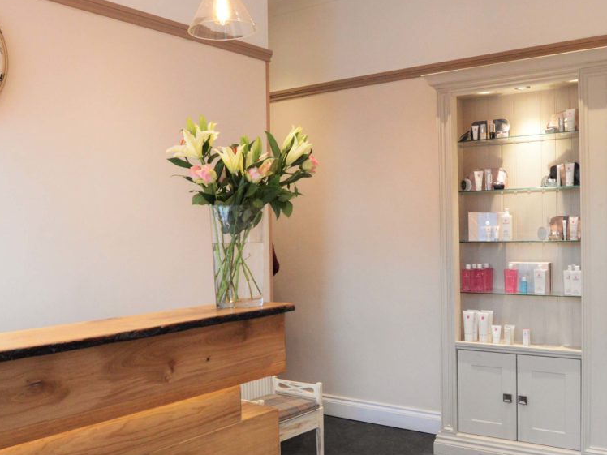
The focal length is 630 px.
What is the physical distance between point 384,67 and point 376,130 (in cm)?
48

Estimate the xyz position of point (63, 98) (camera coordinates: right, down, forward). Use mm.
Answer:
(-1188, -638, 3151)

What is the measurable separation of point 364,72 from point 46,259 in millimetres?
2961

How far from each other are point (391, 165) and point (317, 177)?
714 mm

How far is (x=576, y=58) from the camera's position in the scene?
3.74m

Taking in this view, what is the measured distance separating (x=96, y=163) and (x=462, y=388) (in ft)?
8.72

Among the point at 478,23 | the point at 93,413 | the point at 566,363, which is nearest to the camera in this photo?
the point at 93,413

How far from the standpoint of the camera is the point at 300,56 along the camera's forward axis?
5.38 metres

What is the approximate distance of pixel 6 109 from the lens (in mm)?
2912

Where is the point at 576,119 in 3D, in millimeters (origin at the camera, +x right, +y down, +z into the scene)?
(1668, -658, 3890)

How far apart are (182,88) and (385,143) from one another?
1.76 metres

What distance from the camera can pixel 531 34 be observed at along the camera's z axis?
4.28 m

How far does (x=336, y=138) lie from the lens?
17.0 ft

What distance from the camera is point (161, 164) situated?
364 centimetres

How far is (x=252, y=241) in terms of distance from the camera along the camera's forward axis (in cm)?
225

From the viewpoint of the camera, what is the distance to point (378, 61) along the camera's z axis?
4942 millimetres

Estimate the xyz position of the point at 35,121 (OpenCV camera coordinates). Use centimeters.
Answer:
(-128, -50, 302)

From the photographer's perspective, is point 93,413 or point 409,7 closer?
point 93,413

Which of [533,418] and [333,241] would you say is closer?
[533,418]

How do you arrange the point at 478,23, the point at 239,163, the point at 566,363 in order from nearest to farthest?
1. the point at 239,163
2. the point at 566,363
3. the point at 478,23

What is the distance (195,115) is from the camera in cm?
388

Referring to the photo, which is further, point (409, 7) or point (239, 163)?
point (409, 7)

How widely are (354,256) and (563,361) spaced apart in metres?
1.84
